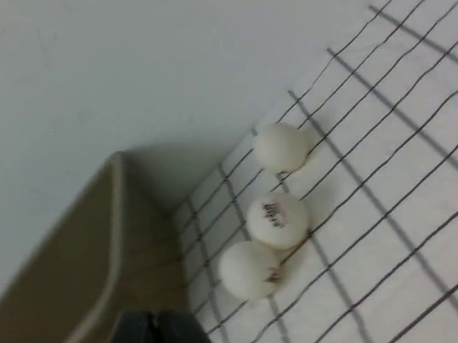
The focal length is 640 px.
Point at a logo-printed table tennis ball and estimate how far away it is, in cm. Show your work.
Location: (248, 262)
Endpoints: (219, 274), (279, 266)
Size in pixels = √((279 − 219)² + (274 − 266)²) = 61 px
Physical size ≈ 4.1 cm
Depth = focal length × physical size / size in pixels = 640 × 4.1 / 61 = 43.0 cm
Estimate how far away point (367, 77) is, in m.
0.495
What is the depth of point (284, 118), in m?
0.558
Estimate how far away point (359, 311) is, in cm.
35.0
